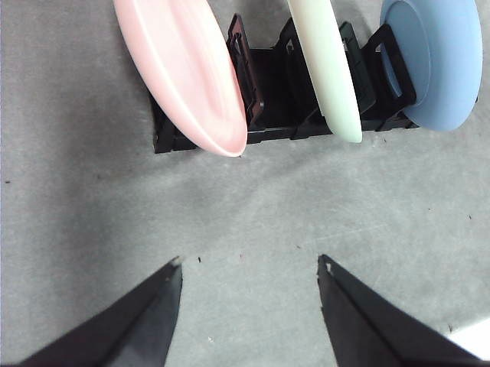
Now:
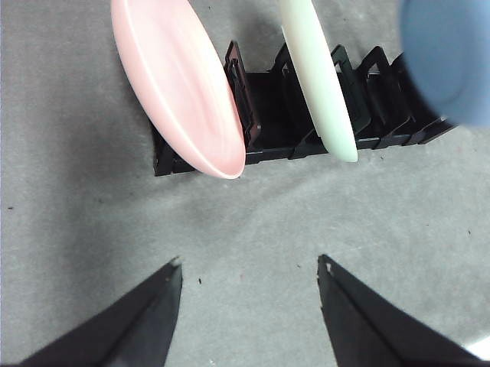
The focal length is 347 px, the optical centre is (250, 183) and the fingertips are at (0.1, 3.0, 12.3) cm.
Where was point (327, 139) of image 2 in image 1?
[331, 118]
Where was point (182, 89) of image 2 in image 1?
[183, 63]
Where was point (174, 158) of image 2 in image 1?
[175, 135]
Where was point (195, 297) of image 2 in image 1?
[194, 275]
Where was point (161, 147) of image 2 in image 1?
[161, 122]
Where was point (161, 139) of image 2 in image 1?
[161, 114]
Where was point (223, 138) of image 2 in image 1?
[224, 114]
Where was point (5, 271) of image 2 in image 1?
[3, 245]
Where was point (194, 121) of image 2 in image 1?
[195, 97]
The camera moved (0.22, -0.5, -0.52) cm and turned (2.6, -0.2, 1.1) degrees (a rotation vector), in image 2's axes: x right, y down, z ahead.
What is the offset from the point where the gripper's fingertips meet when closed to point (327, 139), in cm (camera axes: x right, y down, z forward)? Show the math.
Same point in image 1: (331, 118)
Lens distortion: small
With the camera's turn undone = (331, 118) rotated by (-2.6, 0.2, -1.1) degrees = (331, 133)
Disparity in y = 133 - 139 = -6 px, too small to triangulate
Estimated depth ~ 33.6 cm
Right of the camera = (x - centre x) * depth / focal length = (327 - 250) * 33.6 / 347 = 7.5 cm
Down from the camera = (y - centre y) * depth / focal length = (139 - 183) * 33.6 / 347 = -4.3 cm
From the fingertips = (right, down, depth) - fingertips = (7.5, -4.3, 33.6) - (0.1, 3.0, 12.3) = (7.4, -7.3, 21.3) cm
Would the fingertips close on that exact spot? no
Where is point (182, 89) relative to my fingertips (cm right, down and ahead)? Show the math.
Same point in image 1: (183, 63)
Lens distortion: small
With the camera's turn undone = (183, 63) rotated by (-2.6, 0.2, -1.1) degrees = (183, 82)
Disparity in y = 82 - 89 = -7 px, too small to triangulate
Estimated depth ~ 32.7 cm
Right of the camera = (x - centre x) * depth / focal length = (182 - 250) * 32.7 / 347 = -6.4 cm
Down from the camera = (y - centre y) * depth / focal length = (89 - 183) * 32.7 / 347 = -8.9 cm
From the fingertips = (right, down, depth) - fingertips = (-6.4, -8.9, 32.7) - (0.1, 3.0, 12.3) = (-6.5, -11.9, 20.4) cm
Would the fingertips close on that exact spot? no
